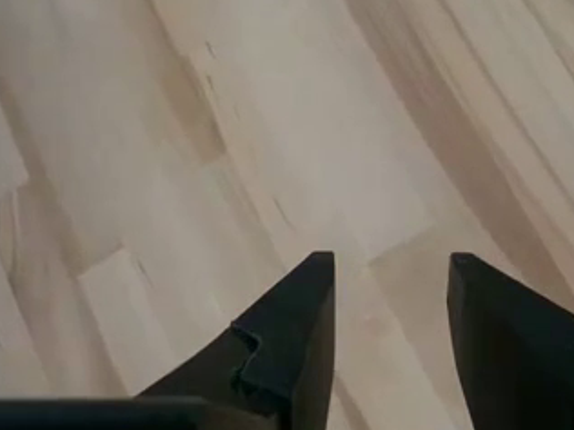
The table at pixel (x=391, y=271) appears at a camera distance of 34.1 cm.
Point (x=157, y=323) appears at a camera distance of 39.0 cm.
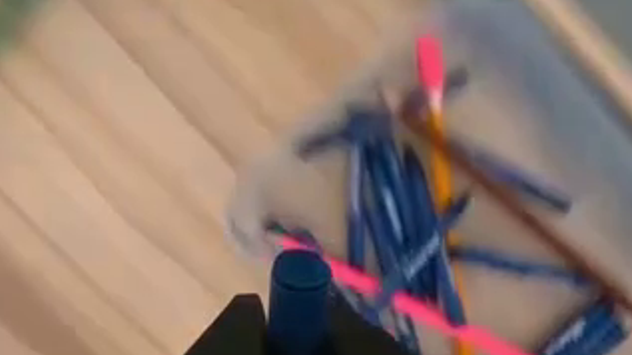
Point (x=162, y=114) appears at a camera distance of 31.8 cm.
Point (x=184, y=202) appears at a camera distance of 32.1 cm.
